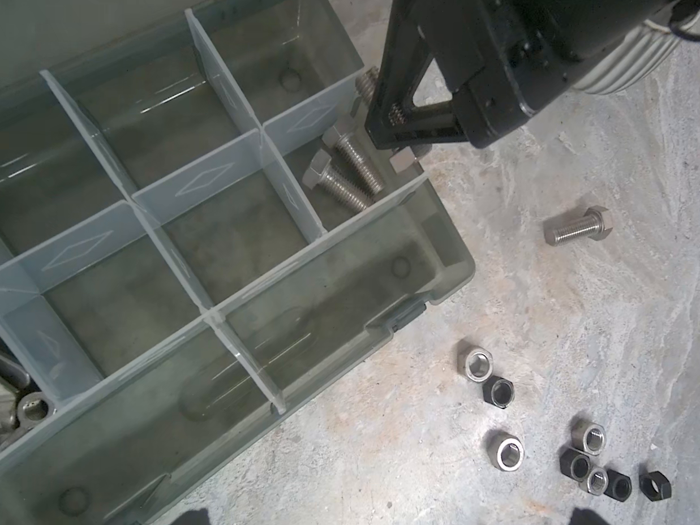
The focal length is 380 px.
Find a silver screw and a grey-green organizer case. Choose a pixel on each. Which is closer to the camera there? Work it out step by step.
Silver screw: pixel (594, 224), depth: about 32.0 cm
Grey-green organizer case: pixel (107, 222), depth: about 18.9 cm
Compare the depths: 18.9 < 32.0
Answer: grey-green organizer case
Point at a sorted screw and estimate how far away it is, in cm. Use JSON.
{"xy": [341, 140], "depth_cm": 26.0}
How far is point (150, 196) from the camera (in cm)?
19.3
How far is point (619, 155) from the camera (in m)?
0.348
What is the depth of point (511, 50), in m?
0.134
